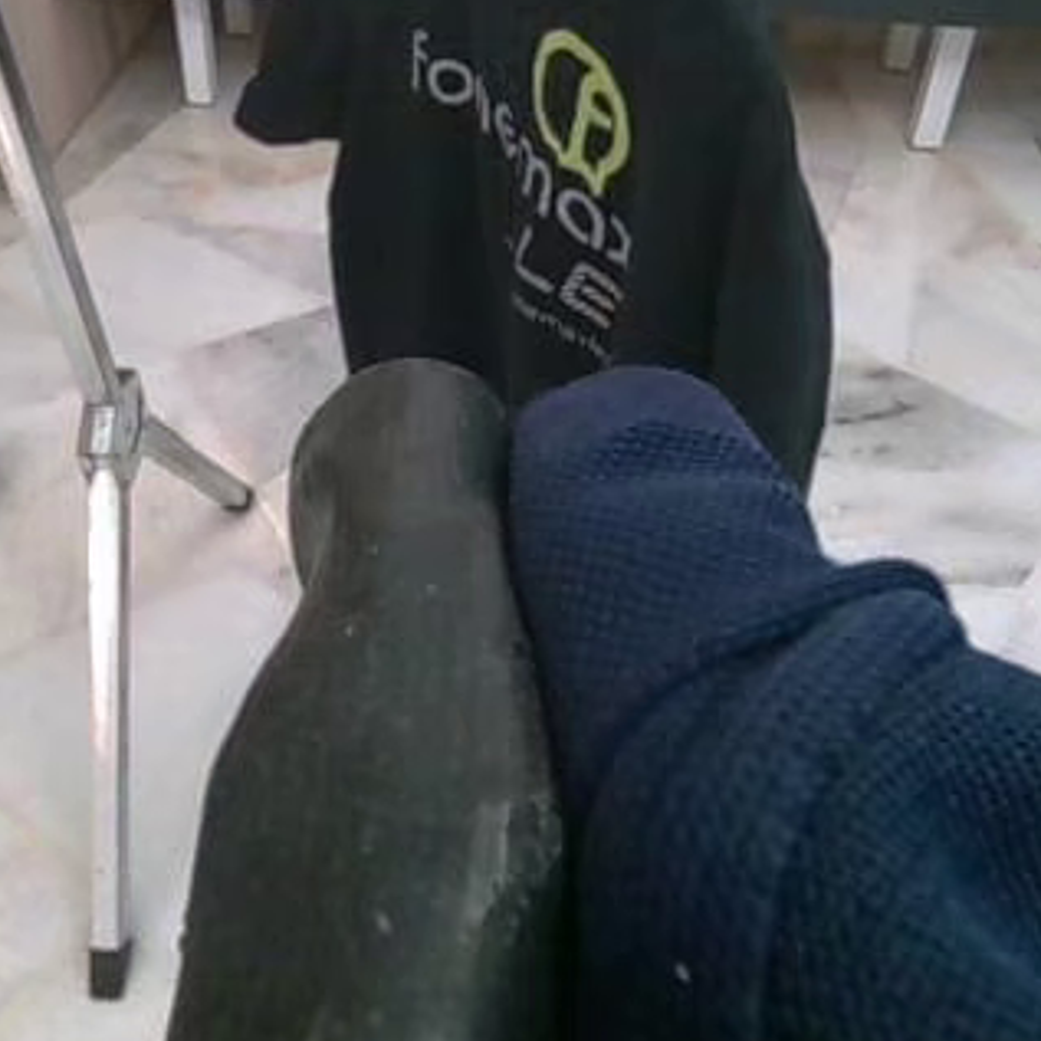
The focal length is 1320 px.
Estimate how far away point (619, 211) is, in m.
0.52
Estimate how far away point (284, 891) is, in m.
0.09
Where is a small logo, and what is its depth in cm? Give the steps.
Position in the image: (589, 146)
Endpoints: (543, 38), (612, 176)
Span in the image = sqrt((612 - 543)^2 + (176 - 38)^2) = 154 px
Real span: about 6.3 cm
Distance from the camera = focal length * real span / span in the image = 1320 * 6.3 / 154 = 54.0 cm
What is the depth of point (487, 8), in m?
0.56
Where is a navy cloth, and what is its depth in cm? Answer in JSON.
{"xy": [911, 908], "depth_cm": 7.8}
